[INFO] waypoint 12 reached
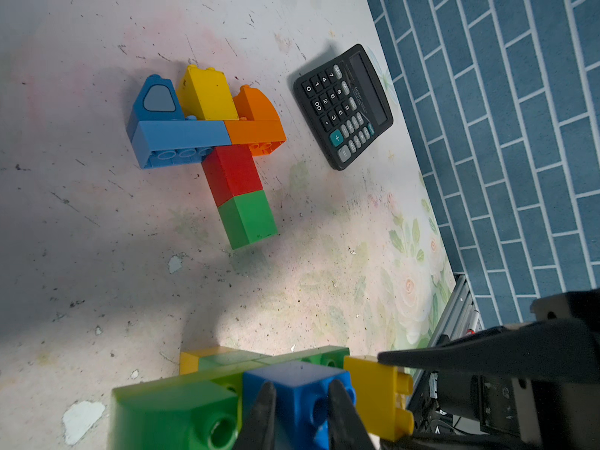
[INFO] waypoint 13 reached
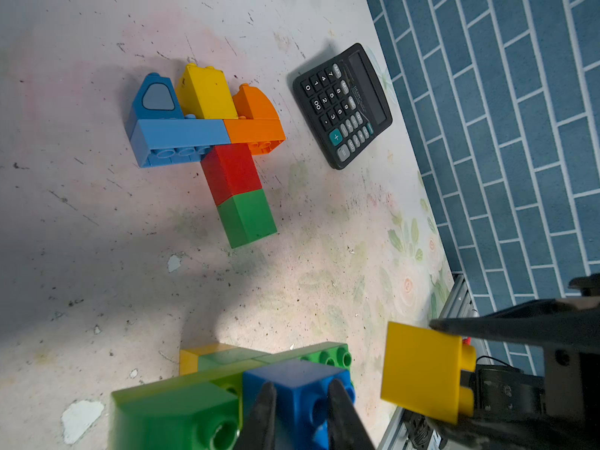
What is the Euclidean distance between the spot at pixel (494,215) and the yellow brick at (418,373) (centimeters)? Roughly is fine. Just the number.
58
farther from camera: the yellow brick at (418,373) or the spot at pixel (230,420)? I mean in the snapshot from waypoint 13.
yellow brick at (418,373)
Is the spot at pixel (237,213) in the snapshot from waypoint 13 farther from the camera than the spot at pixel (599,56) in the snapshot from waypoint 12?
No.
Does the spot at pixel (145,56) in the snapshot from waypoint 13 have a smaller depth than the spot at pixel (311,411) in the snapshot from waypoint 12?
No.
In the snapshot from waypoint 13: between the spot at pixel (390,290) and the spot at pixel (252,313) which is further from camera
spot at pixel (390,290)
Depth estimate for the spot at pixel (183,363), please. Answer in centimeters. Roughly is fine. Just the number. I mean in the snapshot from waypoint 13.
18
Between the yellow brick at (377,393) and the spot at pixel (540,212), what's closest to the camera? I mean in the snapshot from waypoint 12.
yellow brick at (377,393)
